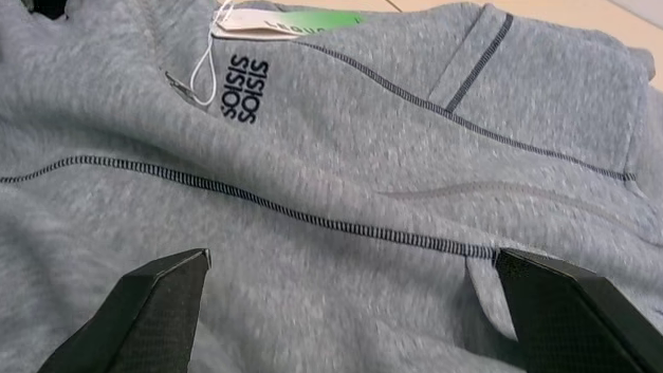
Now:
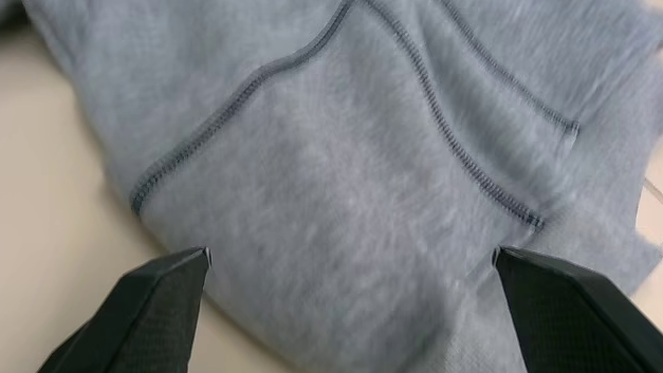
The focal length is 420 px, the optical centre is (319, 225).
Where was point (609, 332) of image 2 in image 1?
on the gripper
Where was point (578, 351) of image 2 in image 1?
on the gripper
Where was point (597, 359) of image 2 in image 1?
on the gripper
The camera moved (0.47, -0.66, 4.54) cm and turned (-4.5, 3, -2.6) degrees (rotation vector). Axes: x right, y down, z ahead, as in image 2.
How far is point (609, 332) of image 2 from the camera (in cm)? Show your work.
Match in image 1: it moves with the camera, so can't triangulate
Estimated depth ≈ 6.3 cm
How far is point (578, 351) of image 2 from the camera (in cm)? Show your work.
Match in image 1: it moves with the camera, so can't triangulate
Estimated depth ≈ 7.0 cm
